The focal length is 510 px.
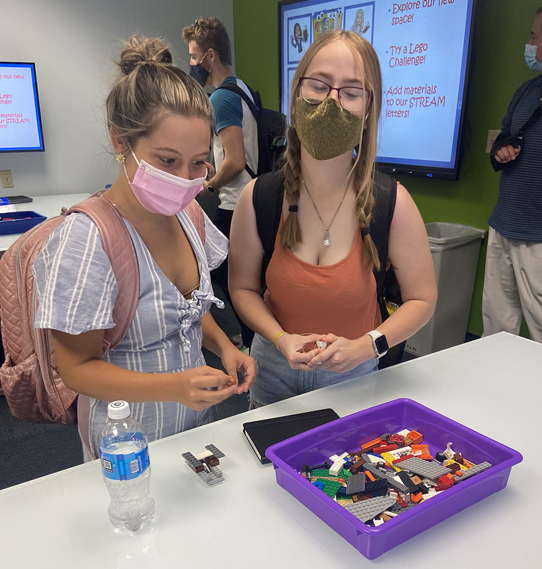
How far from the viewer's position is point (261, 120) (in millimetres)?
2726

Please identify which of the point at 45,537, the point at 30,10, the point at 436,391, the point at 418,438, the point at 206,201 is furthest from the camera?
the point at 30,10

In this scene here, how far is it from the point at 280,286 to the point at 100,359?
1.60 feet

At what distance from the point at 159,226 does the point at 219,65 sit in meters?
2.06

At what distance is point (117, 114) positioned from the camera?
0.99m

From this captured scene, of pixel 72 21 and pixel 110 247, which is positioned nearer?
pixel 110 247

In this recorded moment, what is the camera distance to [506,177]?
2.49 m

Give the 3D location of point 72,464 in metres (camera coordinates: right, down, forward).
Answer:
(-0.81, 0.74, 2.10)

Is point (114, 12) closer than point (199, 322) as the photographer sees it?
No

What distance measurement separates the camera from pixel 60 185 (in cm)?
411

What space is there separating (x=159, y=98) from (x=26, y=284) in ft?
1.58

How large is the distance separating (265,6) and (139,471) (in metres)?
4.26

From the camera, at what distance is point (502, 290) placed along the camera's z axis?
264 cm

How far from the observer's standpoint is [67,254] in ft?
2.87

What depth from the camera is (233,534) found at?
791 mm

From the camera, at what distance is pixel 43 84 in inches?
152

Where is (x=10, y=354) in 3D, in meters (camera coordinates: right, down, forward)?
(-0.58, 0.16, 1.15)

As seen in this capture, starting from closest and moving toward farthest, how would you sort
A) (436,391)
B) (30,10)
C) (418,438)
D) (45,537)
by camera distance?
(45,537) < (418,438) < (436,391) < (30,10)

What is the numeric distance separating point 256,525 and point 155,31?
427 centimetres

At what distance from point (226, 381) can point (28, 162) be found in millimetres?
3665

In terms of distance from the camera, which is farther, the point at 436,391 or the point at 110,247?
the point at 436,391

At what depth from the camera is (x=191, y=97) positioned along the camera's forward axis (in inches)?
38.9

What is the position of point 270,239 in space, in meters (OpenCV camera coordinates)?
(0.00, -0.11, 1.29)
